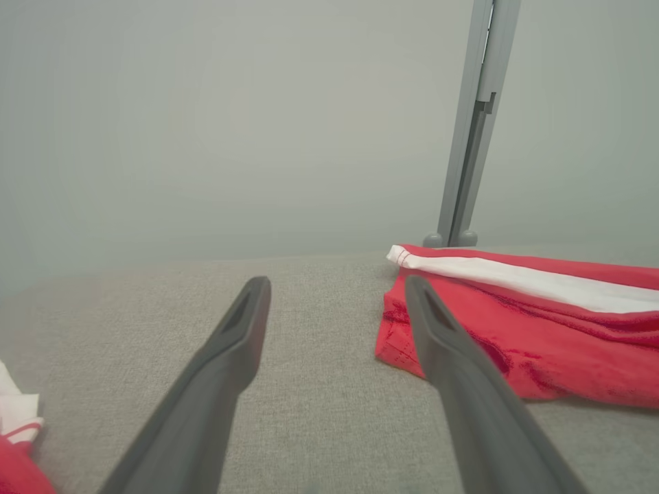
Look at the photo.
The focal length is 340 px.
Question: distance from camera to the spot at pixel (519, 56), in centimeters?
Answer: 53.3 cm

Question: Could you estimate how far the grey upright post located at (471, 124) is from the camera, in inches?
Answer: 23.2 in

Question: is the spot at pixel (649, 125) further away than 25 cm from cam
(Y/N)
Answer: Y

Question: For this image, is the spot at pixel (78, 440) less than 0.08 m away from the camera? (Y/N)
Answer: N

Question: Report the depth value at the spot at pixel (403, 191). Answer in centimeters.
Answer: 63.6 cm

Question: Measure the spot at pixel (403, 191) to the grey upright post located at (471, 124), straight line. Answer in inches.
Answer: 6.4 in

